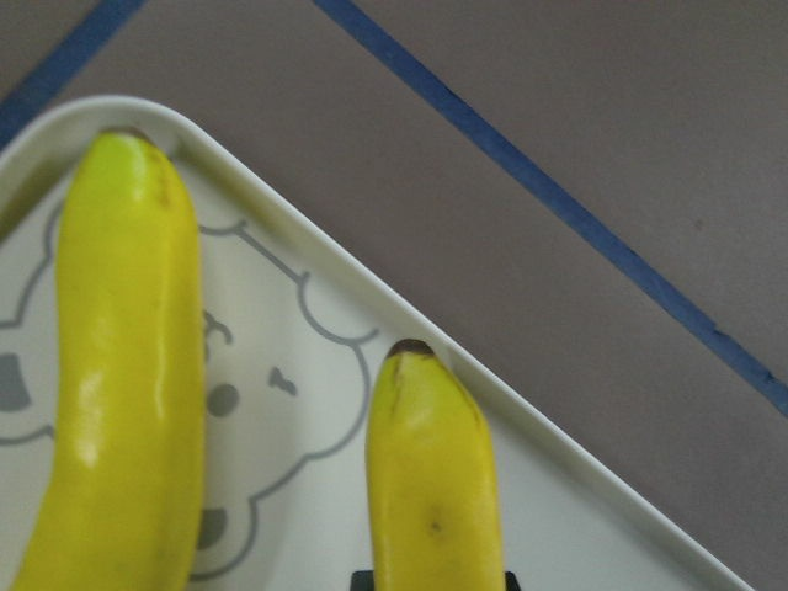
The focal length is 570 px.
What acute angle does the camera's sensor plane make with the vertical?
76 degrees
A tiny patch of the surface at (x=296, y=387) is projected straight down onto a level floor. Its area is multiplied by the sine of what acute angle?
90 degrees
